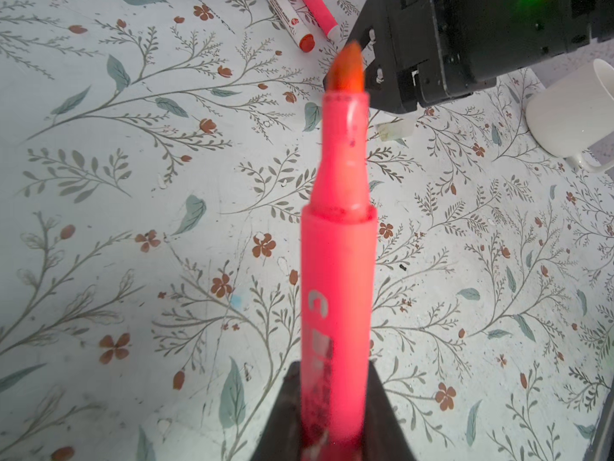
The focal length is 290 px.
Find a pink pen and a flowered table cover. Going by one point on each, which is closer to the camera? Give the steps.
Pink pen: at (339, 219), depth ≈ 5.2 cm
Flowered table cover: at (131, 88), depth ≈ 20.4 cm
Depths: 5.2 < 20.4
Answer: pink pen
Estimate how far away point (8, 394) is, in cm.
13.0
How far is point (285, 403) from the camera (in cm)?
7.2
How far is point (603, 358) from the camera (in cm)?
30.1
